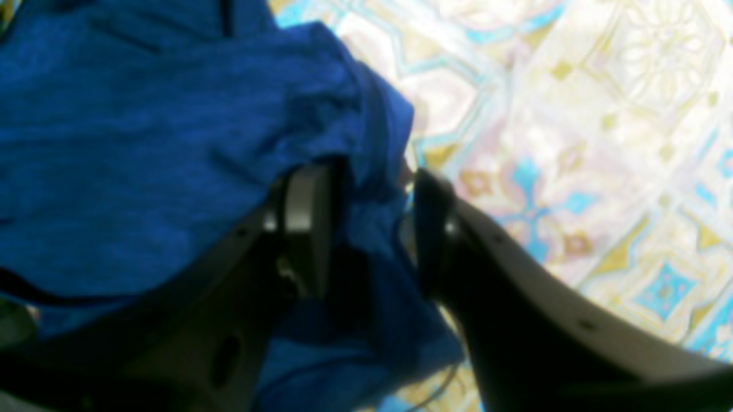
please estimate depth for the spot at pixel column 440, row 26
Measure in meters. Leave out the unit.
0.13

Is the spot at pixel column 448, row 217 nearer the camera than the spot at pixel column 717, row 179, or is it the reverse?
spot at pixel column 448, row 217

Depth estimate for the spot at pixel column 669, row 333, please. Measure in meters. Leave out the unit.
0.18

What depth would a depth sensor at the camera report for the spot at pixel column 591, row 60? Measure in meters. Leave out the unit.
0.13

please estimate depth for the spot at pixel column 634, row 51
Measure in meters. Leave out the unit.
0.13

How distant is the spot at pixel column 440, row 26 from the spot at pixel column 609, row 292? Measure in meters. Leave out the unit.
0.16

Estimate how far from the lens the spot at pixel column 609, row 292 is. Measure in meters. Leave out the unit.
0.17

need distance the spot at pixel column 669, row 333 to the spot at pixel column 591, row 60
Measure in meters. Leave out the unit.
0.16

